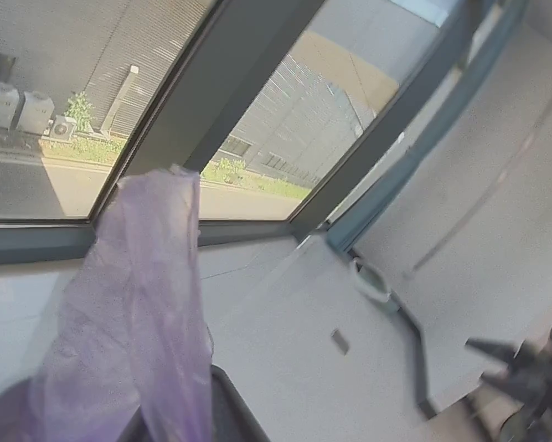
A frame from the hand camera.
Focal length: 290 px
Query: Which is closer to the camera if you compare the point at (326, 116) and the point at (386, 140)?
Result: The point at (326, 116).
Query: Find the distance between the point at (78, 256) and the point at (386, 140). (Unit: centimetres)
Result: 177 centimetres.
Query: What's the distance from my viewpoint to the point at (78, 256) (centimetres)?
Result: 60 centimetres.
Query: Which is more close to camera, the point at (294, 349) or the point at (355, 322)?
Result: The point at (294, 349).
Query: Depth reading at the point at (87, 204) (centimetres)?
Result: 62 centimetres.
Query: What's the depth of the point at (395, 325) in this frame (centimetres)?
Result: 233 centimetres.
